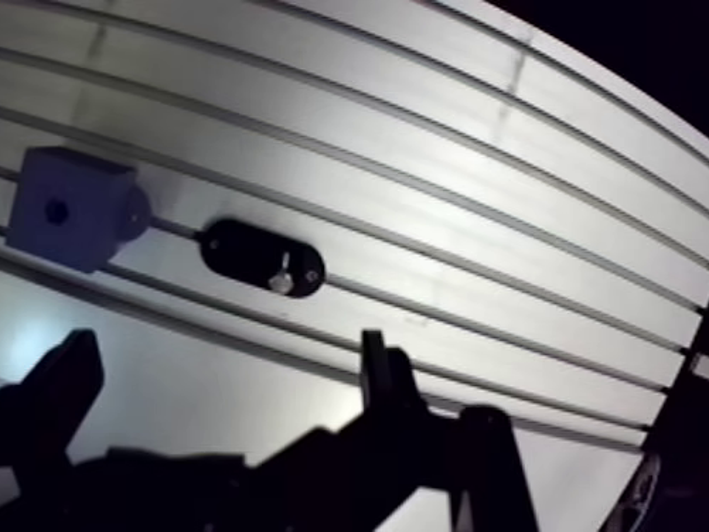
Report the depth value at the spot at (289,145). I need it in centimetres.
42.7
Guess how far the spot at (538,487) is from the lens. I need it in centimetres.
52.7
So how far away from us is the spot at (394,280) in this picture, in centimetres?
46.4
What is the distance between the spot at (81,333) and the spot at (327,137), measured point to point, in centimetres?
31.1
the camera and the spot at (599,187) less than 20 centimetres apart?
no
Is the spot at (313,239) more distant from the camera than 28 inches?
no
